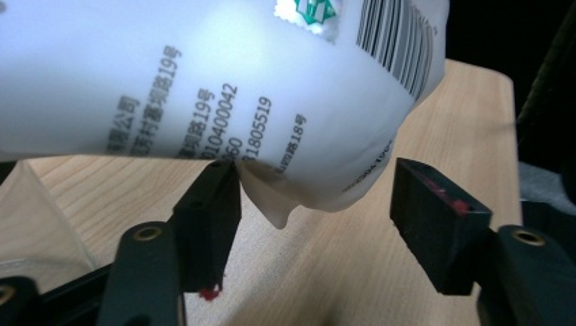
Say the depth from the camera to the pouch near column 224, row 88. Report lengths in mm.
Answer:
The range from the camera to the pouch near column 224, row 88 is 48 millimeters.
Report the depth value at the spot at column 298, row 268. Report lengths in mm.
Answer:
As far as I can tell, the spot at column 298, row 268 is 140 millimeters from the camera.
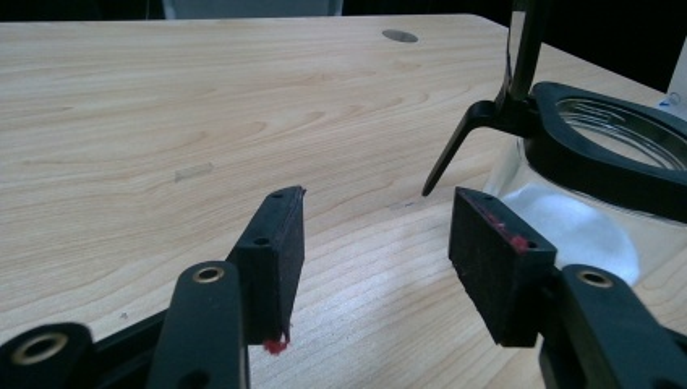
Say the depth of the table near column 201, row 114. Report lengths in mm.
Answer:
The range from the camera to the table near column 201, row 114 is 258 millimeters.
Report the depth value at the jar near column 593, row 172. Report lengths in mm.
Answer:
As far as I can tell, the jar near column 593, row 172 is 125 millimeters from the camera.
